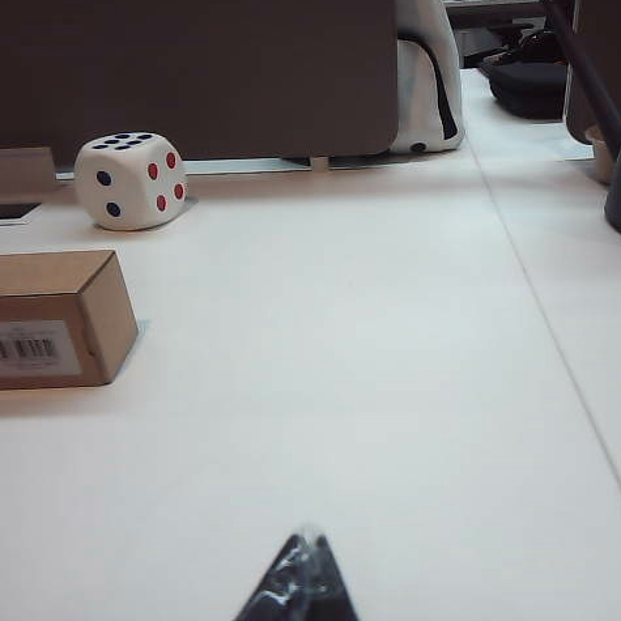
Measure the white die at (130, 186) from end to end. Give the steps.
Real size ≈ 10.1 cm
Edge pixels: (130, 132), (130, 229)
Size in pixels = 229 − 132 = 97 px
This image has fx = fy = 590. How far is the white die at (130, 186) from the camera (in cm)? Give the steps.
Depth = focal length × real size ÷ size in pixels = 590 × 10.1 ÷ 97 = 61.4 cm
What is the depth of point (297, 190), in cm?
69.3
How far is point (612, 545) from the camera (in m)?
0.26
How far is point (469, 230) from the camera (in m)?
0.56
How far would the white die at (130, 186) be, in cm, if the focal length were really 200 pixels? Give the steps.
Depth = focal length × real size ÷ size in pixels = 200 × 10.1 ÷ 97 = 20.8 cm
